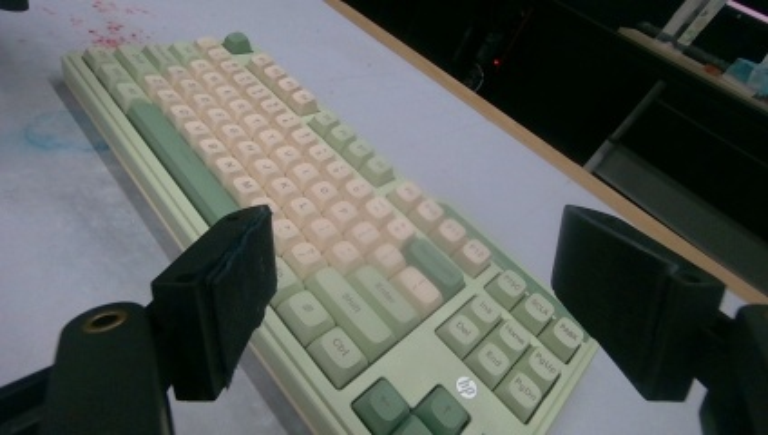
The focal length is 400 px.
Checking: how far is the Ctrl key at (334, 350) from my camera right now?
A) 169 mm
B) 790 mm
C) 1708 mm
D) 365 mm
A
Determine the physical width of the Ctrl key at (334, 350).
17 mm.
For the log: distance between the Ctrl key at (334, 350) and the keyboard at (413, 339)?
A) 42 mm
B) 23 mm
A
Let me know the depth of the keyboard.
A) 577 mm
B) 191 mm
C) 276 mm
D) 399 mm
B
